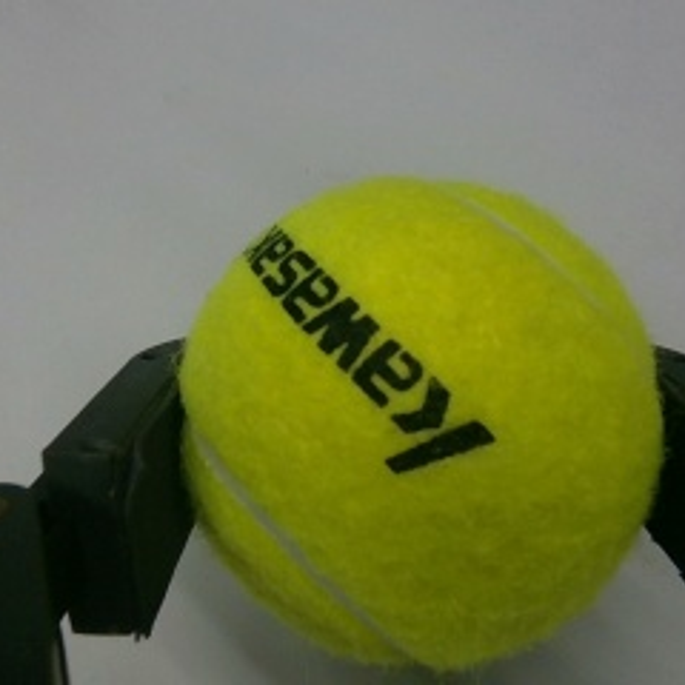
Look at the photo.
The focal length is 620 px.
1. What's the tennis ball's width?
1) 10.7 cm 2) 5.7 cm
2
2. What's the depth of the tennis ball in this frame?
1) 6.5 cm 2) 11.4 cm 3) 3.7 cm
1
